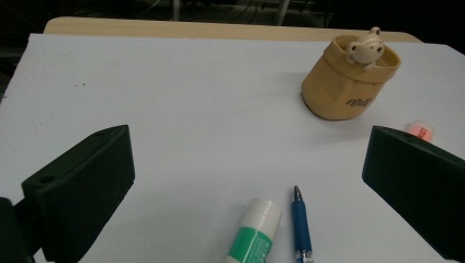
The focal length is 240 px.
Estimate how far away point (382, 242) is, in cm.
19.6
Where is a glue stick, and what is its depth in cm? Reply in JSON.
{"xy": [250, 248], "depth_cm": 15.2}
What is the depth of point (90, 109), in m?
0.232
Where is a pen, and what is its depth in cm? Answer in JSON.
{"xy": [304, 252], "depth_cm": 17.0}
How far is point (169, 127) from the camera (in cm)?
23.5
